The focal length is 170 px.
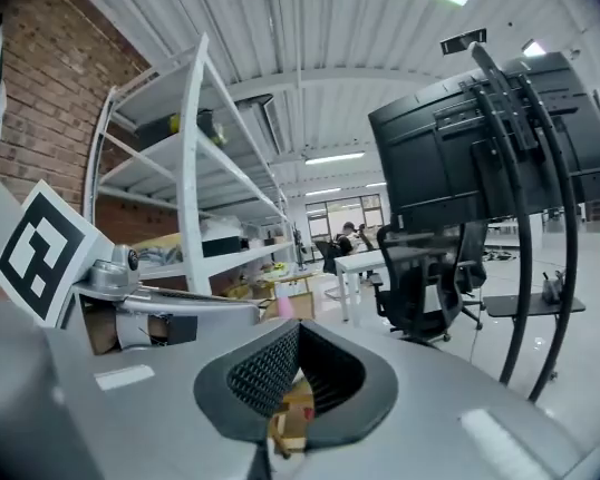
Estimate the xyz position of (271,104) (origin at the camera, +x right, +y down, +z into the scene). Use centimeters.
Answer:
(-33.4, -157.3, 160.7)

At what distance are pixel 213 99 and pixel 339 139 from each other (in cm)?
292.0

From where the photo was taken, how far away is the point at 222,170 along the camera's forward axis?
70.5cm

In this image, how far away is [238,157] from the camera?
1.329m

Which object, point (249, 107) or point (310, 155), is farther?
point (310, 155)

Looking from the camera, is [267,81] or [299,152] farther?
[299,152]

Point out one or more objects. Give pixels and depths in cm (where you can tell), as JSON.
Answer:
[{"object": "shelf rack", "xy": [195, 179]}, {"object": "chair", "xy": [423, 286], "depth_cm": 78.0}, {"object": "screen", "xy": [490, 146]}, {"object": "brick wall", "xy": [40, 91]}]

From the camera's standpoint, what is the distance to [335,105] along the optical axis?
199.8 centimetres

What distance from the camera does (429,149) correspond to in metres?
0.579

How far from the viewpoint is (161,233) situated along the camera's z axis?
870mm

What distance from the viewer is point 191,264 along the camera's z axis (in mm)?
358

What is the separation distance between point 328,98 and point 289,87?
0.740 meters

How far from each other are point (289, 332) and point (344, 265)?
1384 mm

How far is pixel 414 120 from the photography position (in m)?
0.603

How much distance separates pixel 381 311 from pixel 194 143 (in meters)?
1.330

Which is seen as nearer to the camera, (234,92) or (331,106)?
(234,92)

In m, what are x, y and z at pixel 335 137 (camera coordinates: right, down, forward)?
(0.676, -1.970, 2.884)

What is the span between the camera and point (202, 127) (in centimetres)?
43.2
